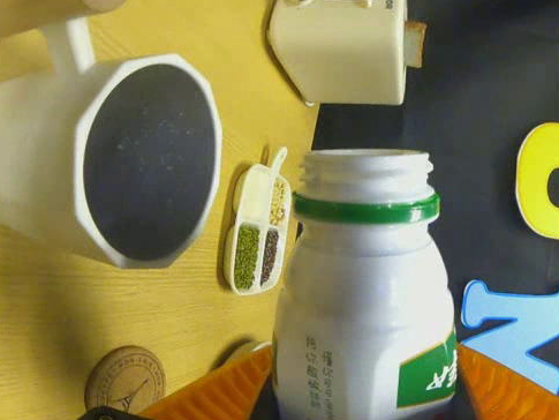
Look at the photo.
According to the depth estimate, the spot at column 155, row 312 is 0.301 m from the camera.
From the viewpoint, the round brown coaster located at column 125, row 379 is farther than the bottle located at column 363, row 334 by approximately 0.157 m.
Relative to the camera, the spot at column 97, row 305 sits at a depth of 0.234 m.
